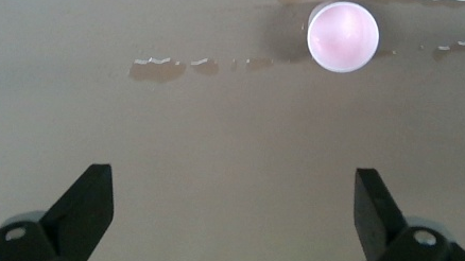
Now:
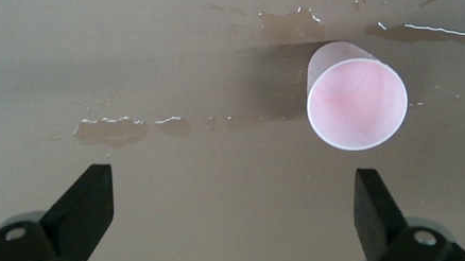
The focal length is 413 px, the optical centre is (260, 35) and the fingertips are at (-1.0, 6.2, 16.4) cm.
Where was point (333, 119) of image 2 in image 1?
[327, 55]
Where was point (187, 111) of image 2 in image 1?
[216, 55]
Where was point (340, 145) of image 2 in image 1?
[331, 69]
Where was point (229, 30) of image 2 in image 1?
out of view
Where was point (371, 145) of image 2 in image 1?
[353, 69]
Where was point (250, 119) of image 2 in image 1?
[264, 61]
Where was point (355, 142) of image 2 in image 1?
[342, 68]
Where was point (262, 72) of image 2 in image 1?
[274, 24]
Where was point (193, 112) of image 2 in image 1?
[221, 56]
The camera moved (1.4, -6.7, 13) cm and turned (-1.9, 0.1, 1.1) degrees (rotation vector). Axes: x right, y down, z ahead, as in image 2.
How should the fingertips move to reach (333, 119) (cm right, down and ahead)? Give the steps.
Match in image 1: (327, 55)
Lens distortion: small
With the camera's turn undone = (327, 55) rotated by (1.9, -0.1, -1.1) degrees = (326, 40)
Shift in y = 40 - 119 = -79 px
Pixels from centre = 40 - 35 = 5 px
Depth = (focal length · move down - pixels from centre · move ahead) / shift = (413 · (-6.7) - 5 · 13) / (-79) = (-2767.1 - 65) / (-79) = -2832.1 / (-79) = 35.8 cm
Right of the camera = (x - centre x) · depth / focal length = (333 - 260) · 35.8 / 413 = 6.3 cm
Down from the camera = (y - centre y) · depth / focal length = (119 - 35) · 35.8 / 413 = 7.3 cm
Offset = (right, down, depth) - fingertips = (6.3, 7.3, 35.8) - (-1.0, 6.2, 16.4) = (7.3, 1.1, 19.4) cm
Between the fingers? no
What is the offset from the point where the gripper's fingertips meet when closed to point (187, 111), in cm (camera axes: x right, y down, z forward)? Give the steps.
Match in image 1: (216, 55)
Lens distortion: small
With the camera's turn undone = (216, 55) rotated by (1.9, -0.1, -1.1) degrees = (216, 42)
Shift in y = 42 - 111 = -69 px
Pixels from centre = 42 - 35 = 7 px
Depth = (focal length · move down - pixels from centre · move ahead) / shift = (413 · (-6.7) - 7 · 13) / (-69) = (-2767.1 - 91) / (-69) = -2858.1 / (-69) = 41.4 cm
Right of the camera = (x - centre x) · depth / focal length = (187 - 260) · 41.4 / 413 = -7.3 cm
Down from the camera = (y - centre y) · depth / focal length = (111 - 35) · 41.4 / 413 = 7.6 cm
Offset = (right, down, depth) - fingertips = (-7.3, 7.6, 41.4) - (-1.0, 6.2, 16.4) = (-6.3, 1.4, 25.0) cm
Between the fingers? no
